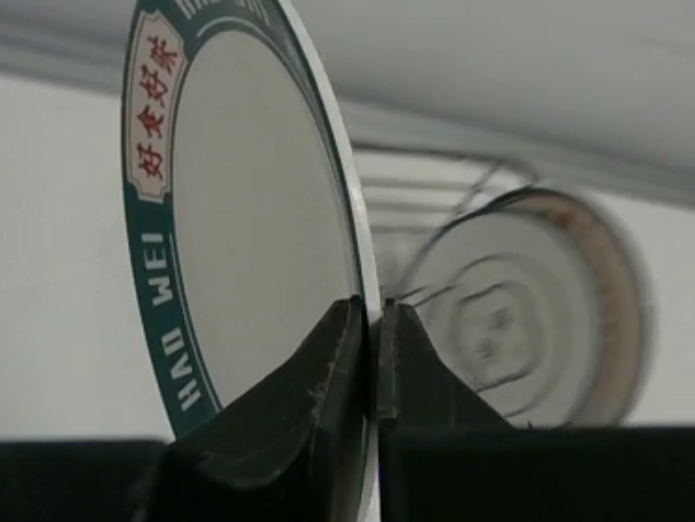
What's the z-distance of point [369, 161] from the camera? No need to be exact. Tell me briefly.
Answer:
It's about 657 millimeters away.
Would point [673, 191] be more than 1200 millimeters from the camera in this shot?
Answer:
no
Say how far point [341, 310] is from point [369, 161]. No need to be exact. Tell me briefly.
Answer:
Roughly 531 millimeters.
Is point [328, 500] less than 50 millimeters away from where the picture was taken?
Answer:
no
Calculate the distance from point [673, 191] to point [328, 500]. No need to be exact. Tell me briefly.
Answer:
Roughly 863 millimeters.
How much distance separates the camera from point [66, 424]? No need to be exact. Tell me briefly.
Answer:
The depth is 479 millimeters.
